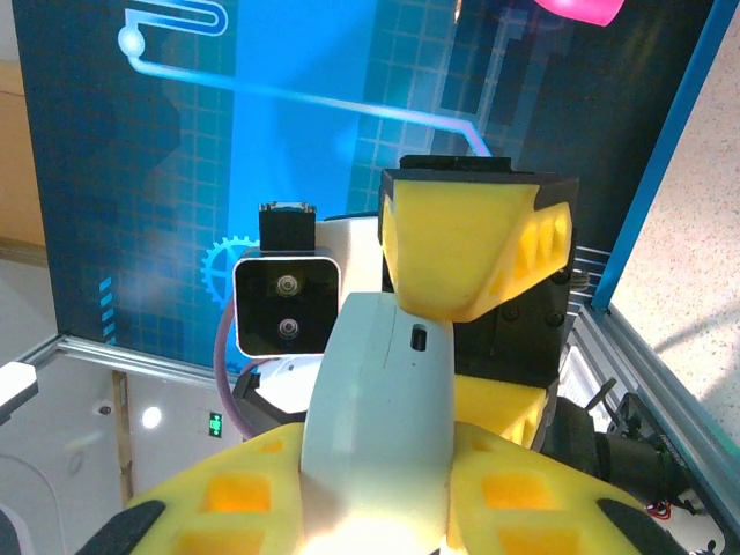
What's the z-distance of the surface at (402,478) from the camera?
7.4 centimeters.
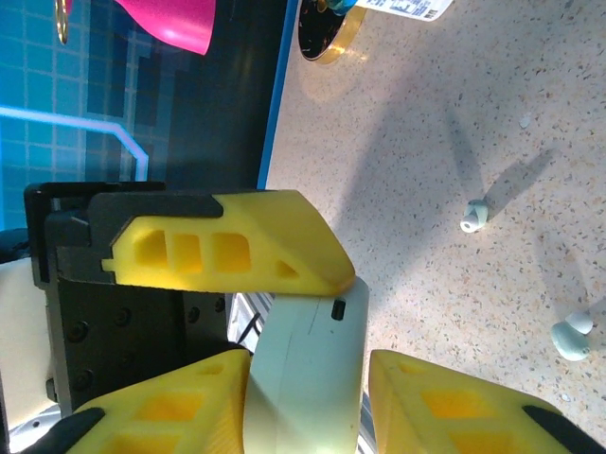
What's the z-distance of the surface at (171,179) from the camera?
68.0 centimeters.
